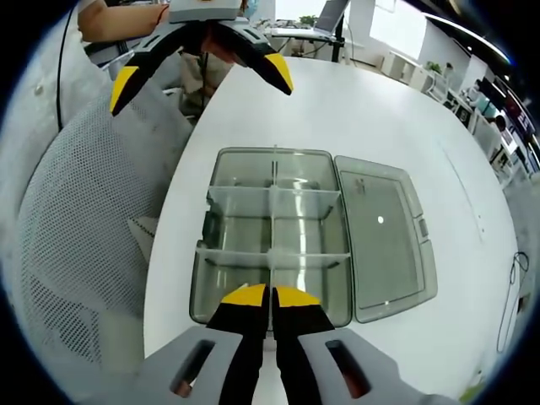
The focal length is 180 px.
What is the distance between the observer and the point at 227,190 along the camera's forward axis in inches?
5.55

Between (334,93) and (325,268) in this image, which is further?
(334,93)

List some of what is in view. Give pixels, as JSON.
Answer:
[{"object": "short clear divider", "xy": [270, 272]}, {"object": "mesh chair", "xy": [77, 237]}]

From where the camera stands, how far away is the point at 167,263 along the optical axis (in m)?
0.158

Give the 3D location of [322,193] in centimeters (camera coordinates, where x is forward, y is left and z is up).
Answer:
(14.2, -4.3, 1.1)

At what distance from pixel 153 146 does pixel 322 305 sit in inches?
11.33

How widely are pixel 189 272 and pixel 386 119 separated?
44.6cm

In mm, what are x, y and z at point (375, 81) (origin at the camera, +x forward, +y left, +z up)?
(436, -370, 444)

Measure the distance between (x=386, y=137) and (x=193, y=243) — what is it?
1.156ft

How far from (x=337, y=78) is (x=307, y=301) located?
562 millimetres

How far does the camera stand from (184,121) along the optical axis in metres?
0.252

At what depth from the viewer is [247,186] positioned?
7.95 inches

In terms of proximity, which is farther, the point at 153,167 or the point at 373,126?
the point at 373,126

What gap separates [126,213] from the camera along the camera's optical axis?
0.170 m

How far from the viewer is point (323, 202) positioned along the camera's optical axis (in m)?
0.155

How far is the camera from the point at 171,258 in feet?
0.529

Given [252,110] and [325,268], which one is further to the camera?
[252,110]

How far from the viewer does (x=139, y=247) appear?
170mm
